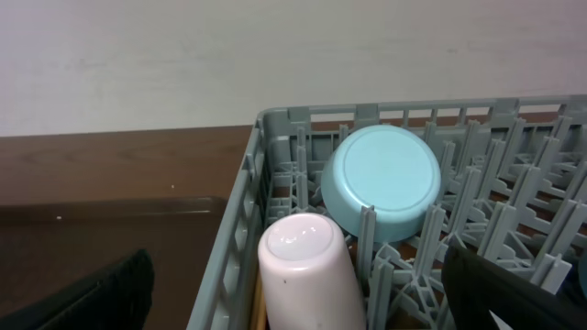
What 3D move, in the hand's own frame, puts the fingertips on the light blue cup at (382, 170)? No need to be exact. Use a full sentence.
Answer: Move the gripper 0.08 meters to the right, 0.05 meters down and 0.17 meters forward.
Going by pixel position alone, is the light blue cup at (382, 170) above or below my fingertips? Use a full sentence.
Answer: The light blue cup at (382, 170) appears above the fingertips in the image.
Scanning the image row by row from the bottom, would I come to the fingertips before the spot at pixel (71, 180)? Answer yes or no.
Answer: Yes.
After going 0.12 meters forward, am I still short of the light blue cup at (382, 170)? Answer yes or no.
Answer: Yes.
